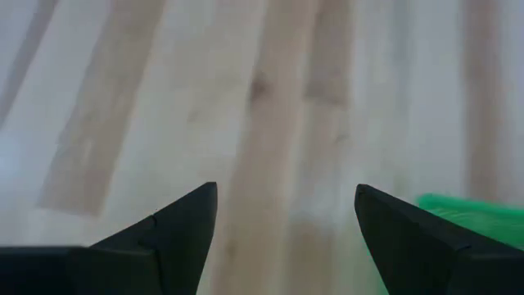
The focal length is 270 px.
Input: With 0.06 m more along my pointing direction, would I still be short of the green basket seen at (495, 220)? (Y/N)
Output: N.
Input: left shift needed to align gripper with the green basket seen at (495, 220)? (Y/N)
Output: N.
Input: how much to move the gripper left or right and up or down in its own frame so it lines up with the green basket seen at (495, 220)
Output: 0.119 m to the right, then 0.033 m down.
